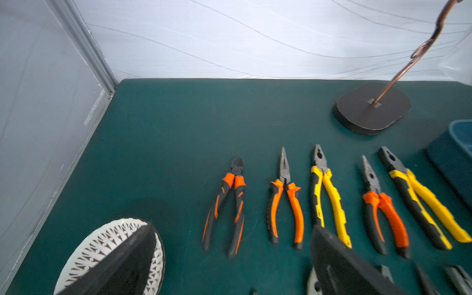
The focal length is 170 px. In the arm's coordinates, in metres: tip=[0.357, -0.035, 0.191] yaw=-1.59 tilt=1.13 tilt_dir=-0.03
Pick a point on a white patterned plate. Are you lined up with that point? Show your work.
White patterned plate: pixel (84, 249)
Where the gripper would land if lowered straight down: (230, 262)
Gap right in the picture ≈ -0.182 m
Gap up in the picture ≈ 0.010 m
Picture right, in the arm's axes = (cos(yaw), sin(yaw)) = (cos(-1.59), sin(-1.59)) = (-0.019, -1.000)
Picture up, in the arm's axes = (-sin(yaw), cos(yaw)) = (1.000, -0.019)
Move = gap right * picture right + gap up * picture up = -0.182 * (-0.019, -1.000) + 0.010 * (1.000, -0.019) = (0.013, 0.182) m
Target = tip + move = (0.357, -0.035) + (0.013, 0.182) = (0.370, 0.147) m
Distance to move = sqrt(0.013^2 + 0.182^2) = 0.182 m
Lined up (within 0.02 m)? 0.182 >= 0.02, so no
